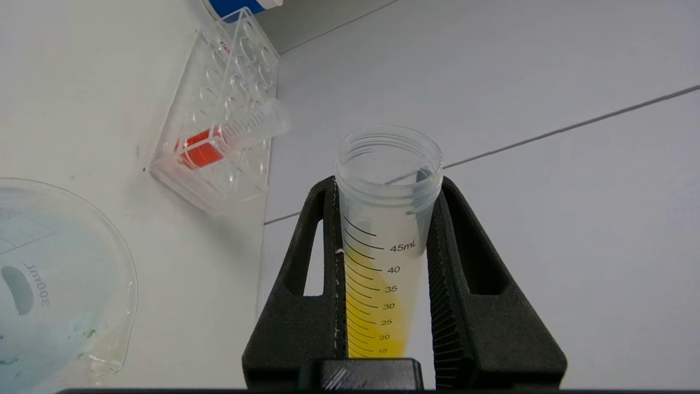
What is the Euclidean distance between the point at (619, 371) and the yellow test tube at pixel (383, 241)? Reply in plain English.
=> About 25.3 cm apart.
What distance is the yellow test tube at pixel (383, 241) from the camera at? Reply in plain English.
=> Roughly 11.4 cm.
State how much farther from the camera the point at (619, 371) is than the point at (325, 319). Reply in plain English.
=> I'd say 17.4 cm.
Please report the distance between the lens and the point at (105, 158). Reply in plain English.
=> 27.8 cm or so.
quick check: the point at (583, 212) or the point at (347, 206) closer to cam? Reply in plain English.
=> The point at (347, 206) is nearer.
